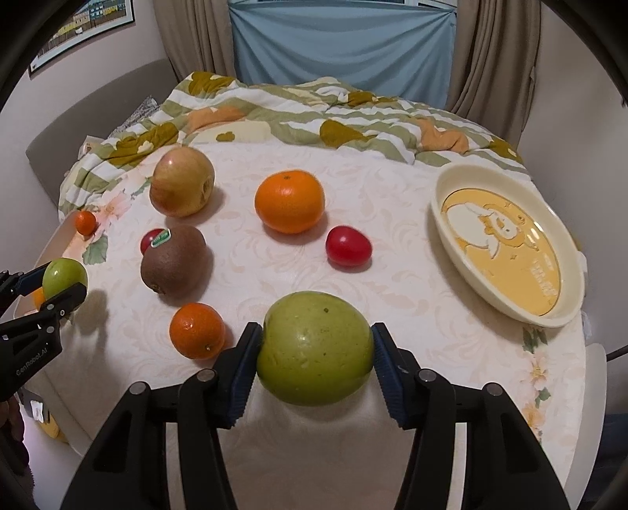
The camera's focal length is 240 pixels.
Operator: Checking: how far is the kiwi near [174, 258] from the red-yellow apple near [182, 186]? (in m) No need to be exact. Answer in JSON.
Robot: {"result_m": 0.08}
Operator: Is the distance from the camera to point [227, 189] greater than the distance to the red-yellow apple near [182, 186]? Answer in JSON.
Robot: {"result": true}
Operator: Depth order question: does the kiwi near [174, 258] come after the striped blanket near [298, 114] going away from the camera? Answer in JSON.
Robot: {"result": false}
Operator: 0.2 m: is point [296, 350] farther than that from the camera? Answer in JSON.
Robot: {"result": false}
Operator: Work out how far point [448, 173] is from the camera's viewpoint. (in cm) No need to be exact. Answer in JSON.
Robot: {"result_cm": 21}
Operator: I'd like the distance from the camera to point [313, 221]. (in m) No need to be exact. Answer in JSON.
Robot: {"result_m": 0.19}
